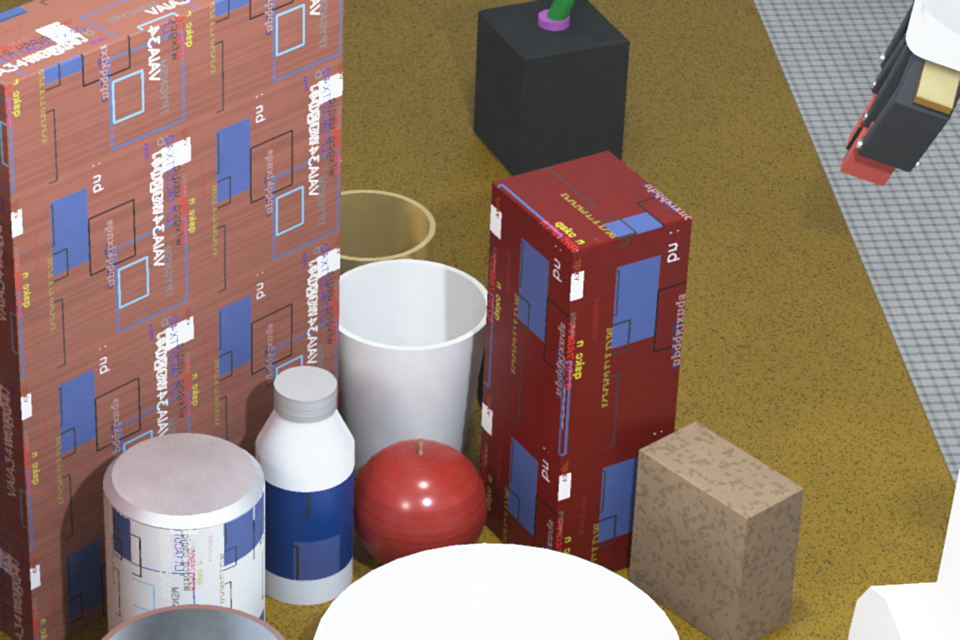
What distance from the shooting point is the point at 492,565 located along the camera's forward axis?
1.512m

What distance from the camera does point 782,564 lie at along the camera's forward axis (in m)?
1.503

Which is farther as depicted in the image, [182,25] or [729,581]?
[729,581]

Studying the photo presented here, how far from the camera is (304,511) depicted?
149.8 cm

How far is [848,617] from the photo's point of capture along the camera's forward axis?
153.5cm

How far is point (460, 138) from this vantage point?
6.329 ft

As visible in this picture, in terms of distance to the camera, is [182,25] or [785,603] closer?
[182,25]

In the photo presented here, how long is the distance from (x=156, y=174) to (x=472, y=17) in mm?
685

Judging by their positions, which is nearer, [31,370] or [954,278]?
[31,370]

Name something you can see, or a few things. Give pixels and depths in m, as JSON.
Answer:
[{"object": "box", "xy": [578, 352], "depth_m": 1.470}, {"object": "cup", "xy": [408, 378], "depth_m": 1.559}]

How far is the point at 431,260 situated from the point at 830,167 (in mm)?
1742

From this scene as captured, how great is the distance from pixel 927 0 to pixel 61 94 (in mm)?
373

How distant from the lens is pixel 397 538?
59.79 inches

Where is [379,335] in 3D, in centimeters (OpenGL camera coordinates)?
(-5.3, -0.8, -163.1)

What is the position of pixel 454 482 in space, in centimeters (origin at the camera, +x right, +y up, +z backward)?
(-1.2, -8.0, -152.3)

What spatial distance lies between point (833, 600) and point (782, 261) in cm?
32.3

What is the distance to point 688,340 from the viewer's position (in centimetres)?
174.3

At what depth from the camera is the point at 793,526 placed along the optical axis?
1495 millimetres
